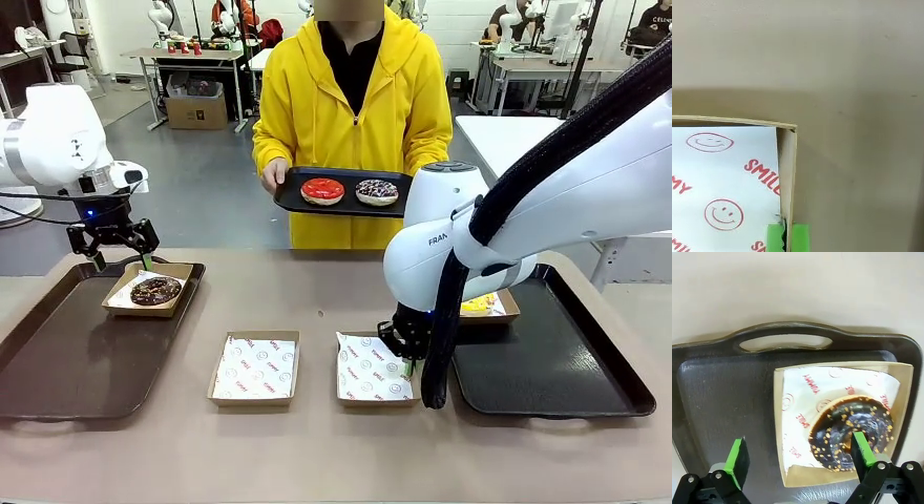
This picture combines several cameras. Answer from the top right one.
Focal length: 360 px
The estimated depth of the spot at (780, 176) from the camera is 13.9 cm.
The camera is separated from the empty box @ (790, 161) by 13.5 cm.
Ranking the spot at (830, 223) and the spot at (872, 30) by depth, the farther comes out as the spot at (830, 223).
From the lens, the spot at (867, 155) is about 14.7 cm away.
